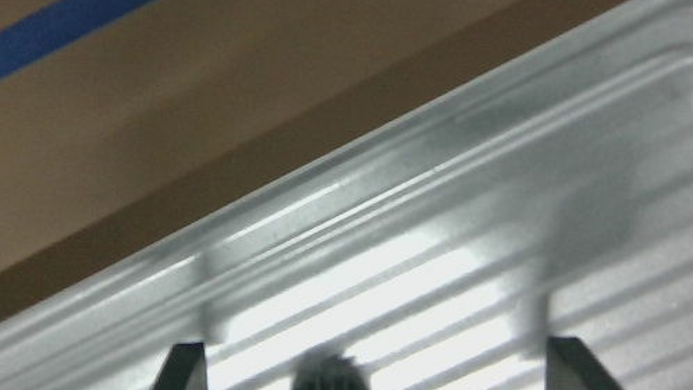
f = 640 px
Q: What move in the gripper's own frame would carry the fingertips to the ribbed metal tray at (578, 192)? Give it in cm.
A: right by 4.7 centimetres, then up by 4.5 centimetres, then back by 0.6 centimetres
